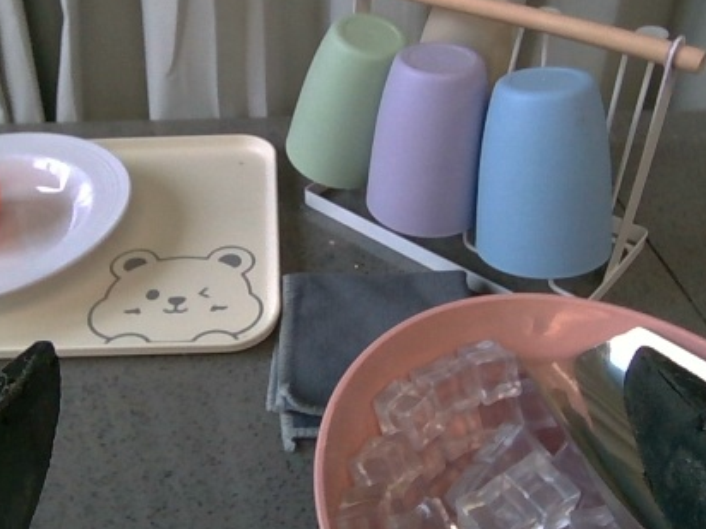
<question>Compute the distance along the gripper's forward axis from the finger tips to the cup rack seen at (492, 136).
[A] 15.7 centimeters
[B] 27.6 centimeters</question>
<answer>[B]</answer>
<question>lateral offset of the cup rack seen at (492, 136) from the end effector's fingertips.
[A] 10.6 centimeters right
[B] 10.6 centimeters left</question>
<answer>[A]</answer>
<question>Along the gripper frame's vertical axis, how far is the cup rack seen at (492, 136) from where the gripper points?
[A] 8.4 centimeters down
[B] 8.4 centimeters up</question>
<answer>[A]</answer>
